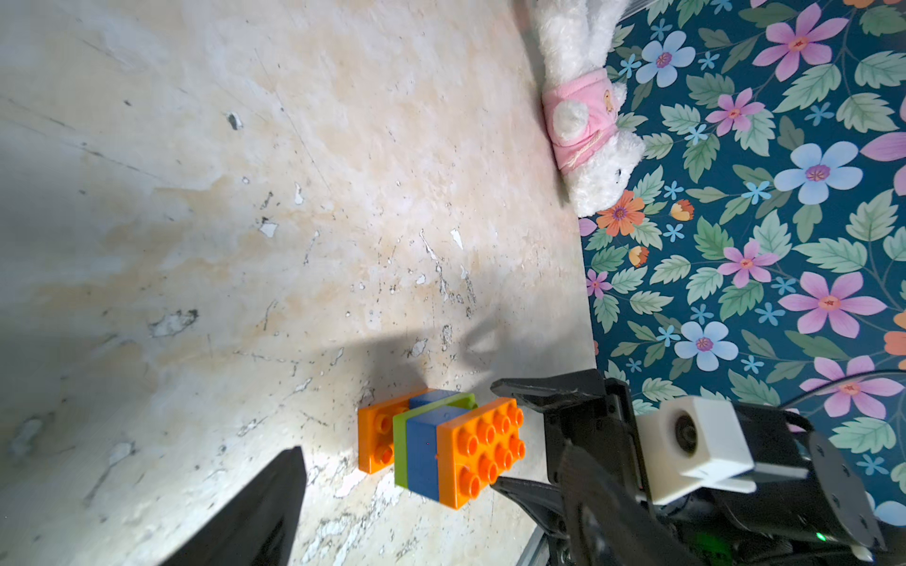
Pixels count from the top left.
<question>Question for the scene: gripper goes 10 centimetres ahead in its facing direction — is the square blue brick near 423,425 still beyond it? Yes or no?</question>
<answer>no</answer>
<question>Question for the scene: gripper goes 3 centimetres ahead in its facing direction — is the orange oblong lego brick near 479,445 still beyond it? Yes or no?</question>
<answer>yes</answer>
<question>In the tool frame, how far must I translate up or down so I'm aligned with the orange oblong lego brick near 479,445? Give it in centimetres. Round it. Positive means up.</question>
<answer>-4</answer>
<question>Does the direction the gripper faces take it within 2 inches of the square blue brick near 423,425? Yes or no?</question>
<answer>yes</answer>
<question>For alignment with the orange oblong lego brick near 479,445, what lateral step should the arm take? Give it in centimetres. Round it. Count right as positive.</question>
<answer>2</answer>
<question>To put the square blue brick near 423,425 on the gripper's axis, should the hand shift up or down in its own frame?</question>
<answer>down</answer>
